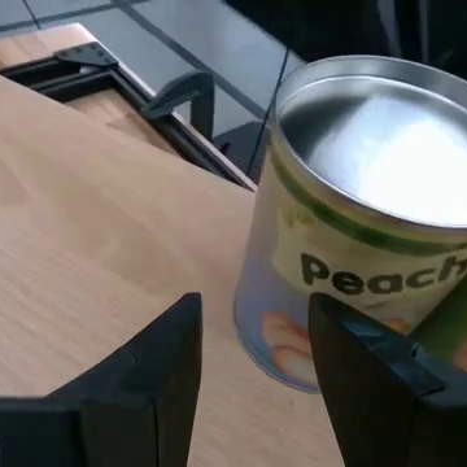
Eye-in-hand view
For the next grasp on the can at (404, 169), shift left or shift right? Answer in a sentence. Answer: The side of the gripper that the can at (404, 169) is on is the right.
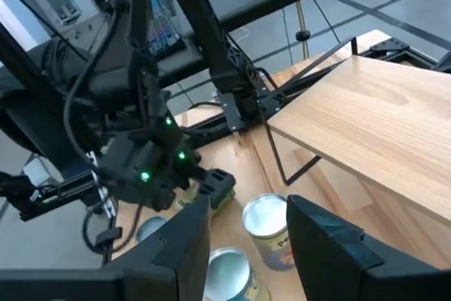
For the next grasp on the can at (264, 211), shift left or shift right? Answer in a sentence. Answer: The side of the gripper that the can at (264, 211) is on is the right.
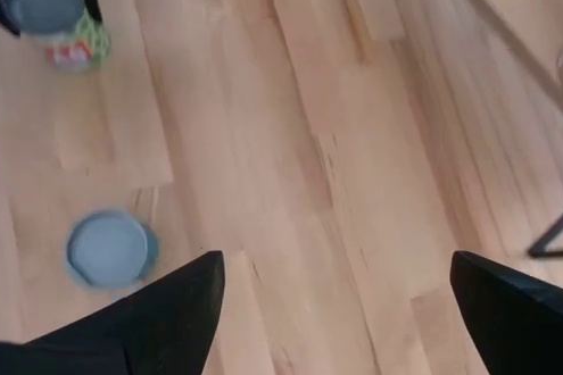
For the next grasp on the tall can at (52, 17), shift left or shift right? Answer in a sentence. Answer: The side of the gripper that the tall can at (52, 17) is on is the left.
